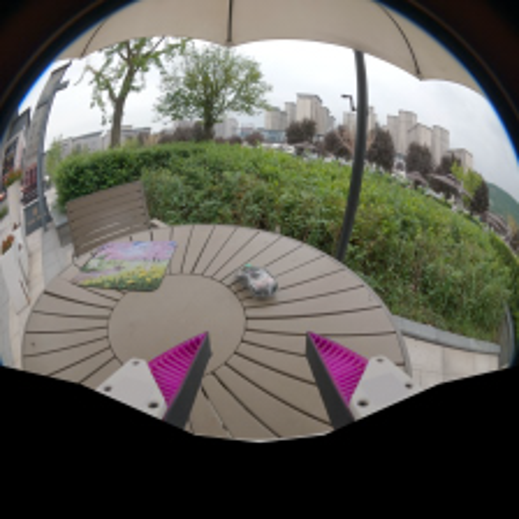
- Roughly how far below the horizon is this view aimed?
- 31 degrees
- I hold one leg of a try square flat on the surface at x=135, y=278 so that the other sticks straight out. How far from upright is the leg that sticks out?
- 0 degrees
